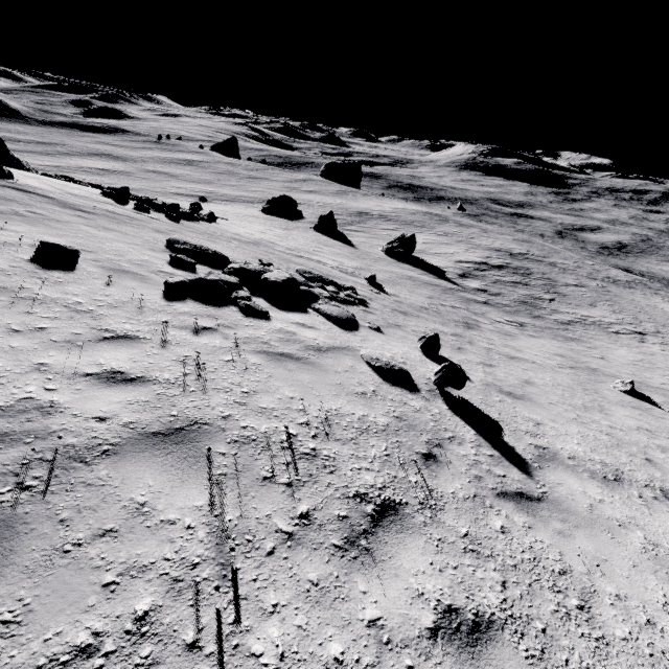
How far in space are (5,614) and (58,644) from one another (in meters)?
0.34

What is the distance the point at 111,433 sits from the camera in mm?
3104

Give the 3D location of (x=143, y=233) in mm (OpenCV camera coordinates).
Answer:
(-6211, -3284, 10891)

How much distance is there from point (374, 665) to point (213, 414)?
8.60ft

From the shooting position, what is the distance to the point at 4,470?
2.48 m

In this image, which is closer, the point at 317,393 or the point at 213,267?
the point at 317,393

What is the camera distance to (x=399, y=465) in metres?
4.20

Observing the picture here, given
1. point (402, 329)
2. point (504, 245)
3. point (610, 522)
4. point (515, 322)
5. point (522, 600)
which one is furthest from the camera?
point (504, 245)

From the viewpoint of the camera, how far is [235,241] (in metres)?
15.3

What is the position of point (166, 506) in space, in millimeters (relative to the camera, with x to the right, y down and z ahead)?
(-1337, 1370, 2666)

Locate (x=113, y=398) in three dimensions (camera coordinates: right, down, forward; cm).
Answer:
(-234, 68, 353)

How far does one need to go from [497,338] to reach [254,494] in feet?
46.1

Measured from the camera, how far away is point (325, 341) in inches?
281

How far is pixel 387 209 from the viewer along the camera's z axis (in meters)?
56.1

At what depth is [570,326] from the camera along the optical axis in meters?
20.5

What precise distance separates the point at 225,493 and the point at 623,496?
20.5 ft

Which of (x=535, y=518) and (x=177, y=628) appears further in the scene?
(x=535, y=518)

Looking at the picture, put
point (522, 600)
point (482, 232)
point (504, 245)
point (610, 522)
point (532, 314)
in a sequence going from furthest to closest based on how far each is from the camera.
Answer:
1. point (482, 232)
2. point (504, 245)
3. point (532, 314)
4. point (610, 522)
5. point (522, 600)

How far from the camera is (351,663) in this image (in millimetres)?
2164

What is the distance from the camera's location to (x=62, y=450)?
2.79 metres

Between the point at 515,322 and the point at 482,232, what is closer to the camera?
the point at 515,322

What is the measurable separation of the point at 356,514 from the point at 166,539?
169 cm

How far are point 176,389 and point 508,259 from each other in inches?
1536
